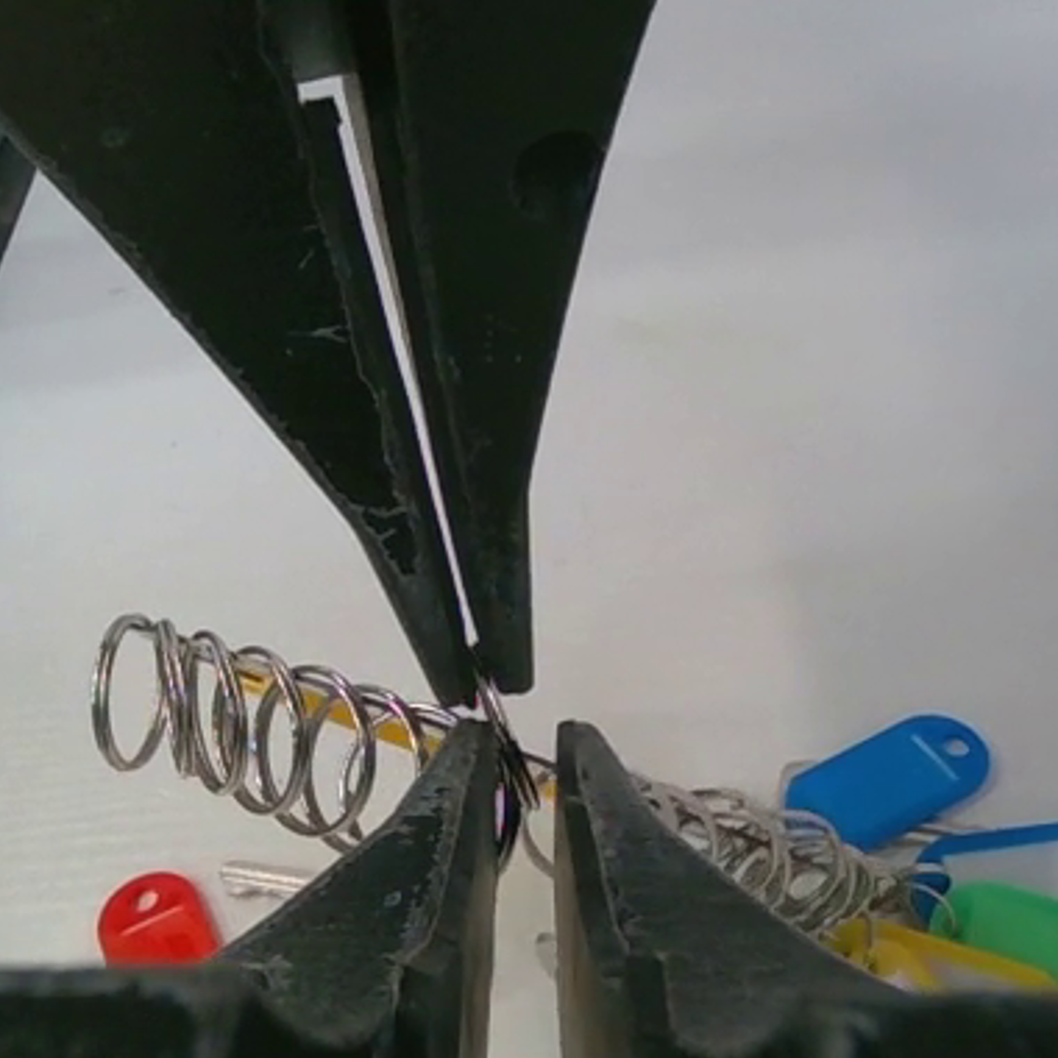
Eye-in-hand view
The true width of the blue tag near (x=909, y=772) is 0.022 m.
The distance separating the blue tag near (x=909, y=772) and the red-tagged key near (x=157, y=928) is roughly 0.164 m.
